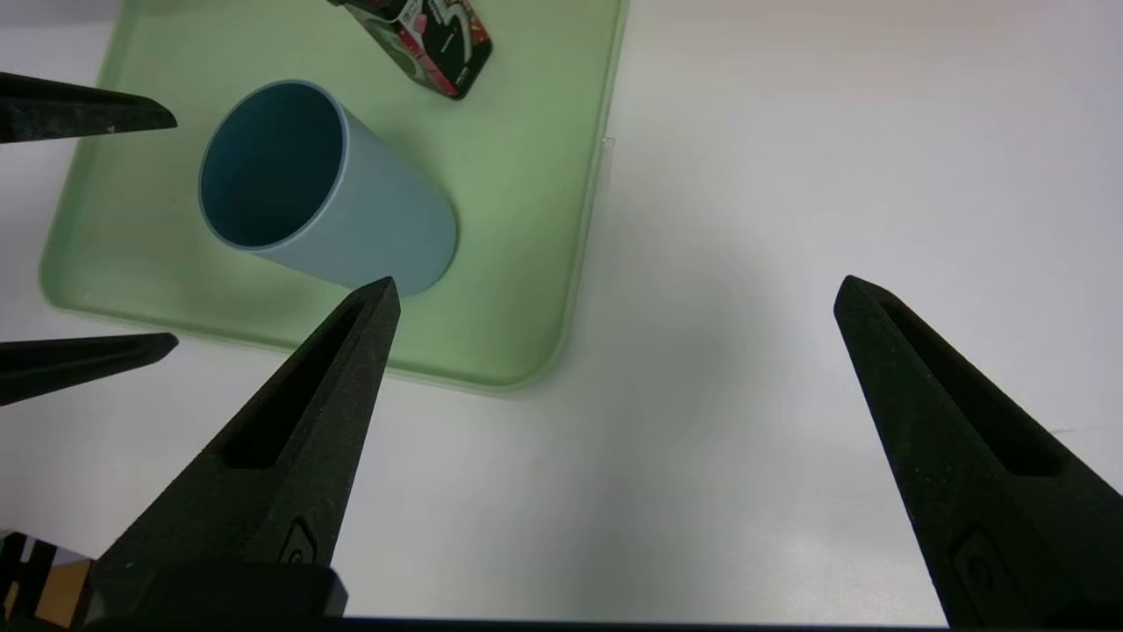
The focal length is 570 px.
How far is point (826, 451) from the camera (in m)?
0.243
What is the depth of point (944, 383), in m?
0.084
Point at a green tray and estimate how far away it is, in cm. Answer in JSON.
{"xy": [504, 146], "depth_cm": 31.4}
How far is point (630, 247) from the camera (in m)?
0.285
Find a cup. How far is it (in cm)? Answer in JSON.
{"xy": [337, 200], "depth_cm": 21.0}
